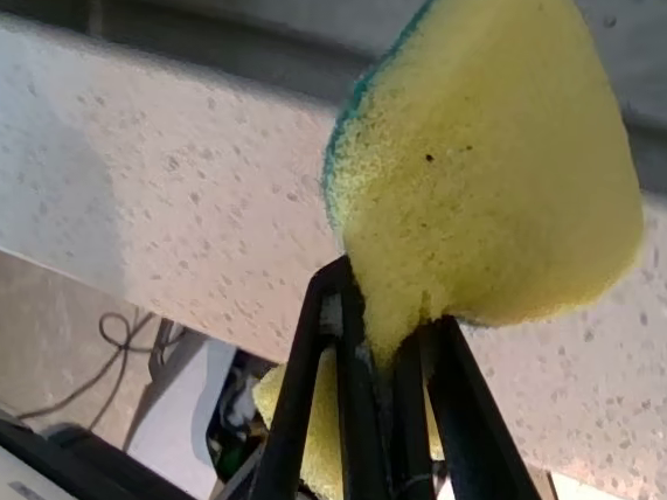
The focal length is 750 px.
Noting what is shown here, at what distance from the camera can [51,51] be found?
1.038 feet

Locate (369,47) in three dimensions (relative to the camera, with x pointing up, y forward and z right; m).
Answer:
(0.127, 0.491, 0.022)

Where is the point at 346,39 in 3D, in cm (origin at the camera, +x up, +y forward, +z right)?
(13.3, 49.4, 0.7)

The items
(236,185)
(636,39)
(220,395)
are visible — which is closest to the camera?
(236,185)

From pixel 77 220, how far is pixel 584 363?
21.4 cm

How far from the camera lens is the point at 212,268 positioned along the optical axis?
0.998 feet

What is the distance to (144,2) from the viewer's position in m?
0.550

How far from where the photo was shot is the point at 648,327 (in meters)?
0.246

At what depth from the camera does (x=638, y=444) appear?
0.252 m

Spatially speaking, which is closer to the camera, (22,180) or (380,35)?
(22,180)

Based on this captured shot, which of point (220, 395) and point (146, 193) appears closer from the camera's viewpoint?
point (146, 193)

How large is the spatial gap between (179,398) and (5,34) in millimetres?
850

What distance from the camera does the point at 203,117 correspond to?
295mm

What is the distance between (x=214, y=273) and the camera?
304 mm

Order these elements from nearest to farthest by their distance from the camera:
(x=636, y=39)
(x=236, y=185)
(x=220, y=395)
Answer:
(x=236, y=185), (x=636, y=39), (x=220, y=395)

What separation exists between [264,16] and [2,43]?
0.729 ft

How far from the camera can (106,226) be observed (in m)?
0.320

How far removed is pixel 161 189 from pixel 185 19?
0.269m

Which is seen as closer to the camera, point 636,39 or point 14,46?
point 14,46

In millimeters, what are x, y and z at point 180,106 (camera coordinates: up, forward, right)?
(56, 298, -60)

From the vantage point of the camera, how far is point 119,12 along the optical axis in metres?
0.524

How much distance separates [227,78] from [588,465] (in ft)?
0.633

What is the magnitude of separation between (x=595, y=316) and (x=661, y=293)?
0.021 metres
